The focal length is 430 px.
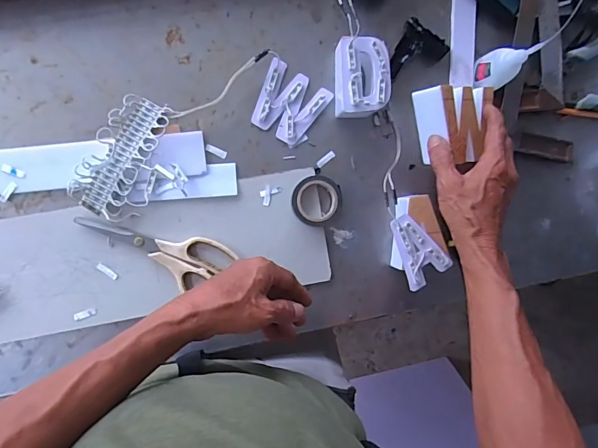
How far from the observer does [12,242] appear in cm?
48.8

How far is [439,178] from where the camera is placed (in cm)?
44.6

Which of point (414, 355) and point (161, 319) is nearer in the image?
point (161, 319)

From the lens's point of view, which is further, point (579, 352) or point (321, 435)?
point (579, 352)

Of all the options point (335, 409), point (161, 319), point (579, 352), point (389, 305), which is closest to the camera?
point (161, 319)

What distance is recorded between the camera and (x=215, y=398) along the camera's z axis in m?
0.324

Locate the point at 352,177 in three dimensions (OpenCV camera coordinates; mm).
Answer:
(65, -57, 530)

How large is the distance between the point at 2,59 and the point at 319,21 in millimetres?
364

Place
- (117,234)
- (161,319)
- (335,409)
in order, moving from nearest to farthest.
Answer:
(161,319)
(335,409)
(117,234)

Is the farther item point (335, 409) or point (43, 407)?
point (335, 409)

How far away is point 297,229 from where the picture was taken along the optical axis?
52.1 centimetres

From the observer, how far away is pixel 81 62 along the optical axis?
0.491m

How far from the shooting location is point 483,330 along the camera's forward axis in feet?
1.312

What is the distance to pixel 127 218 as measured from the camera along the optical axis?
1.614 ft

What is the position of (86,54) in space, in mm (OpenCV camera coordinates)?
(-244, -194, 491)

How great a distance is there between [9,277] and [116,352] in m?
0.250

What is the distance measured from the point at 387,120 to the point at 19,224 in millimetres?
448

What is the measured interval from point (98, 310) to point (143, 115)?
0.231 metres

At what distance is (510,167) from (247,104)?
0.983 feet

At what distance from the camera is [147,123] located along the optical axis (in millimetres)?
492

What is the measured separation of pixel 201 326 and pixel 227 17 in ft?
1.181

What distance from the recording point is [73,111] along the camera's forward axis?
49.4cm

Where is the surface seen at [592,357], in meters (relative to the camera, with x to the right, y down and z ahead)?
(0.927, 0.421, 1.353)
